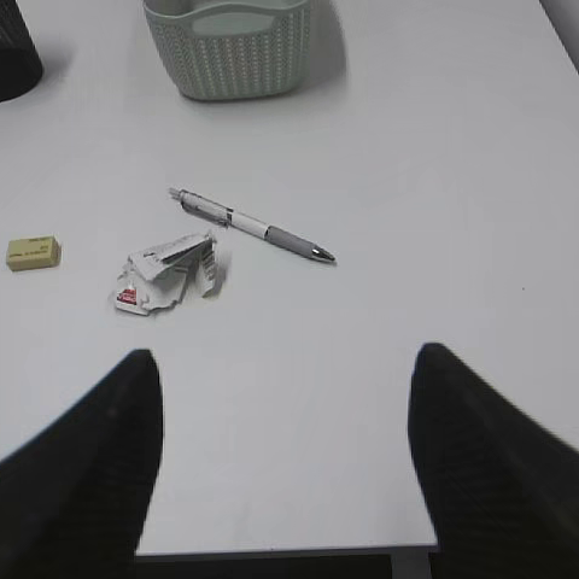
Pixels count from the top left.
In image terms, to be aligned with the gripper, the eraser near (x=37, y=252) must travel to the right.
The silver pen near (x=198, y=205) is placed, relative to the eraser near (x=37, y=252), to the right in this shot.
